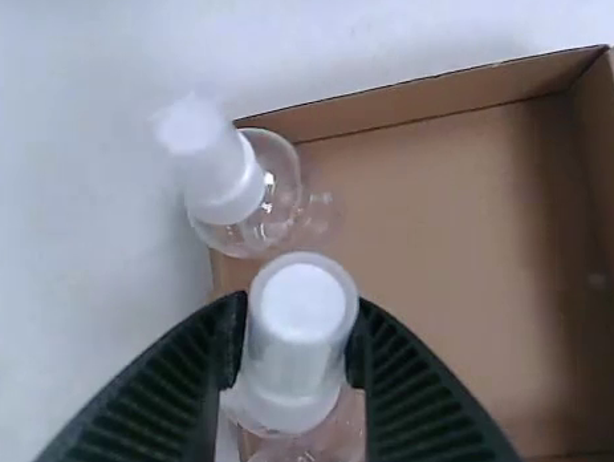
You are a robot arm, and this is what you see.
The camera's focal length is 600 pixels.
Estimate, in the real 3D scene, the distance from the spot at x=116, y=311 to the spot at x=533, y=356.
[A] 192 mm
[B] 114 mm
[A]
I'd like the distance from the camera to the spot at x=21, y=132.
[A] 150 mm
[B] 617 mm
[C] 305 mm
[C]
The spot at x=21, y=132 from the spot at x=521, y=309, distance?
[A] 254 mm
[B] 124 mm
[A]
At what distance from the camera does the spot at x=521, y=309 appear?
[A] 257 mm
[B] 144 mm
[A]
